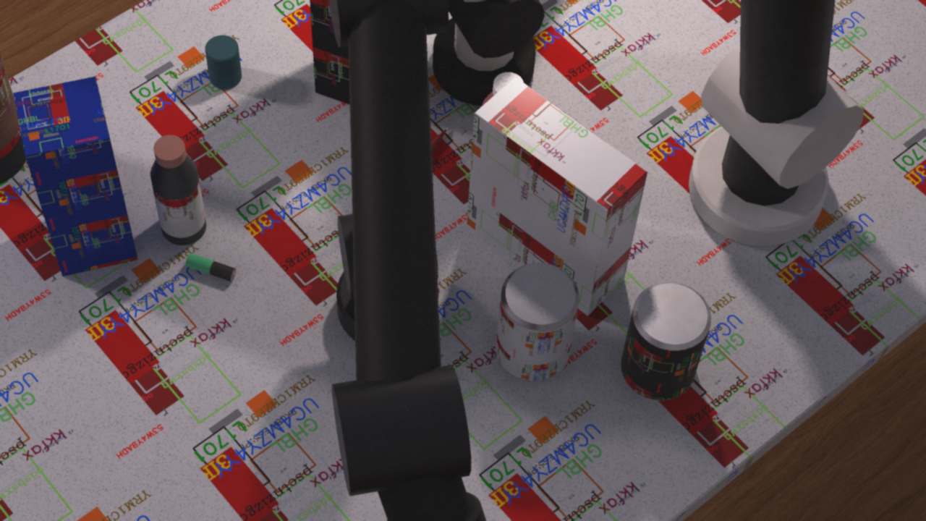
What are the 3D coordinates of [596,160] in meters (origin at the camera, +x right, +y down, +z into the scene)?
(0.124, -0.093, 1.639)

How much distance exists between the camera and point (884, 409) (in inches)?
99.15

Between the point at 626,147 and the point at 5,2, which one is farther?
the point at 5,2

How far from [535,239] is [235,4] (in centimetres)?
47.7

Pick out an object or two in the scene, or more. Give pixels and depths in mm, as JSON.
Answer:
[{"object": "battery", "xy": [210, 267], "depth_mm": 1774}]

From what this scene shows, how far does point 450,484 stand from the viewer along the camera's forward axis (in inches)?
47.62

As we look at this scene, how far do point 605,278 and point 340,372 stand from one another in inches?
10.93

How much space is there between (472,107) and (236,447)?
1.534ft

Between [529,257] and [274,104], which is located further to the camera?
[274,104]

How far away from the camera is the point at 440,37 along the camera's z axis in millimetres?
1911

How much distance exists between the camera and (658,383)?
1695 millimetres

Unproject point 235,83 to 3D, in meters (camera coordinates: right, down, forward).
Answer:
(-0.246, -0.191, 1.905)

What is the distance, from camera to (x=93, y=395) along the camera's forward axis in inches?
67.30

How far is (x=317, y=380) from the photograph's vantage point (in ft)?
5.66

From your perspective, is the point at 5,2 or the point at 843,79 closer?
the point at 843,79

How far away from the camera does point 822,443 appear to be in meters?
2.49

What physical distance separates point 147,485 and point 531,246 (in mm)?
441

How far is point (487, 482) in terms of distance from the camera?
167.6 cm
